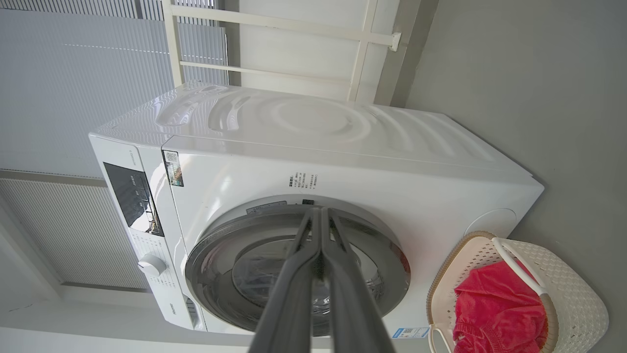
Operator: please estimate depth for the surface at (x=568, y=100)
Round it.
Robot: Roughly 42 cm.
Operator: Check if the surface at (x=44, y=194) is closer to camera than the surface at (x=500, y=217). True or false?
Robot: False.
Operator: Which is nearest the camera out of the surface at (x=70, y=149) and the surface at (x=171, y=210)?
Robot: The surface at (x=171, y=210).
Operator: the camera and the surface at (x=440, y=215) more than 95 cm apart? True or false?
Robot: False.
